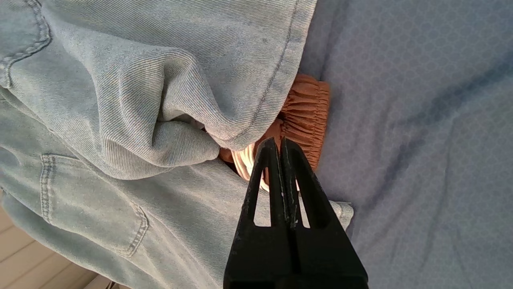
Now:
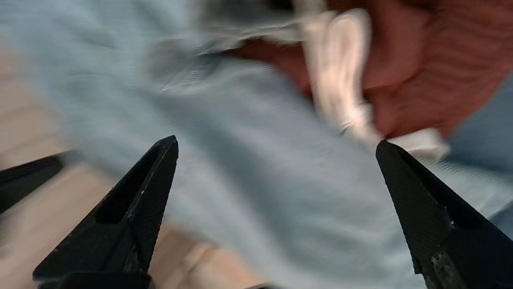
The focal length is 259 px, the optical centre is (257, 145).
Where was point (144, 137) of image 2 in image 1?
[103, 202]
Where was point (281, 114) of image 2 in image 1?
[213, 175]
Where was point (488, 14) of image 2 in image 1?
[306, 120]
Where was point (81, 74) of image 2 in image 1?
[46, 153]
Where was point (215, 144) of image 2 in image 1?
[165, 202]
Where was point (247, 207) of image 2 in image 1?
[193, 251]
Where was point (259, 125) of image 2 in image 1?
[198, 185]
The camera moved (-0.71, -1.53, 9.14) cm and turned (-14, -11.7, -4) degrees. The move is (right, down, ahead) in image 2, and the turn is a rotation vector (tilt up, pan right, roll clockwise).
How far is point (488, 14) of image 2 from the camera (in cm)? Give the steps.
Same point in image 1: (306, 120)
Lens distortion: small
Without the rotation = (306, 120) rotated by (14, 11.7, 4) degrees = (373, 55)
Parallax in x = 373 - 488 = -115 px
Pixels from centre = 373 - 257 = 116 px
Depth = (focal length × move right - pixels from centre × move ahead) / parallax = (259 × (-0.71) - 116 × 9.14) / (-115) = (-183.89 - 1060.24) / (-115) = -1244.13 / (-115) = 10.8 cm
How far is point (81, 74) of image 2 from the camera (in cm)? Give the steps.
Same point in image 1: (46, 153)
Lens distortion: small
Without the rotation = (46, 153) rotated by (14, 11.7, 4) degrees = (120, 80)
Parallax in x = 120 - 81 = 39 px
Pixels from centre = 120 - 257 = -137 px
Depth = (focal length × move right - pixels from centre × move ahead) / parallax = (259 × (-0.71) - (-137) × 9.14) / 39 = (-183.89 - (-1252.18)) / 39 = 1068.29 / 39 = 27.4 cm
